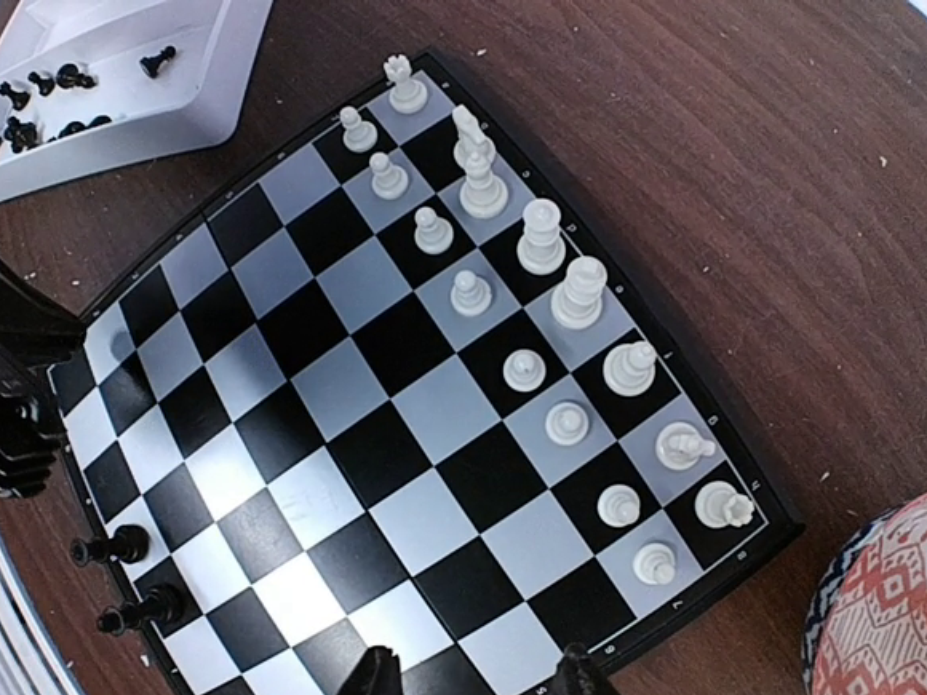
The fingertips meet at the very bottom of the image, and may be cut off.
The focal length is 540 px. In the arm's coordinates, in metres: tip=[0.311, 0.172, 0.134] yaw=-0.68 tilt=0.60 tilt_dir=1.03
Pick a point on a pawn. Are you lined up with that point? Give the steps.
Pawn: at (435, 232)
Spot straight below the gripper: (504, 573)
Offset right in the image ≈ -0.021 m
Offset up in the image ≈ 0.131 m
Image right, in the arm's axes = (cos(yaw), sin(yaw)) = (cos(-0.68), sin(-0.68)) = (0.778, -0.629)
Image up, in the arm's axes = (-sin(yaw), cos(yaw)) = (0.629, 0.778)
Move = offset right × image right + offset up × image up = -0.021 × (0.778, -0.629) + 0.131 × (0.629, 0.778) = (0.066, 0.115) m
New position = tip + move = (0.311, 0.172) + (0.066, 0.115) = (0.377, 0.287) m
Length of the move = √(0.066² + 0.115²) = 0.133 m
Lined up (within 0.02 m)? 0.133 ≥ 0.02, so no
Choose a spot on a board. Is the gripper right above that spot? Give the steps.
Board: at (283, 400)
Spot straight below the gripper: (504, 573)
Offset right in the image ≈ -0.089 m
Offset up in the image ≈ 0.070 m
Image right, in the arm's axes = (cos(yaw), sin(yaw)) = (cos(-0.68), sin(-0.68)) = (0.778, -0.629)
Image up, in the arm's axes = (-sin(yaw), cos(yaw)) = (0.629, 0.778)
Move = offset right × image right + offset up × image up = -0.089 × (0.778, -0.629) + 0.070 × (0.629, 0.778) = (-0.025, 0.110) m
New position = tip + move = (0.311, 0.172) + (-0.025, 0.110) = (0.286, 0.282) m
Length of the move = √((-0.025)² + 0.110²) = 0.113 m
Lined up (within 0.02 m)? 0.113 ≥ 0.02, so no
